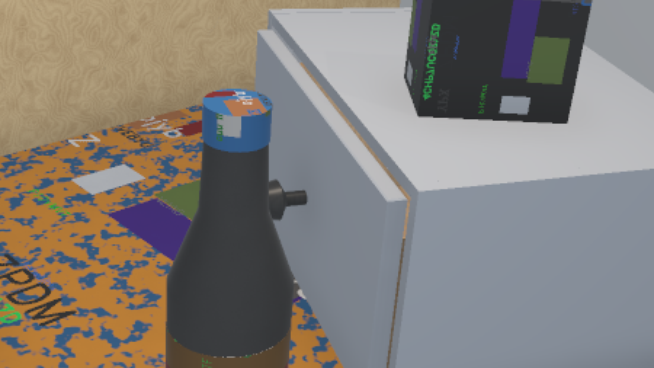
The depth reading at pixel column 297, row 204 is 683 mm.
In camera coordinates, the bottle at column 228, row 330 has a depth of 469 mm.
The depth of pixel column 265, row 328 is 476 mm.
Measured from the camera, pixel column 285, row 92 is 710 mm away.
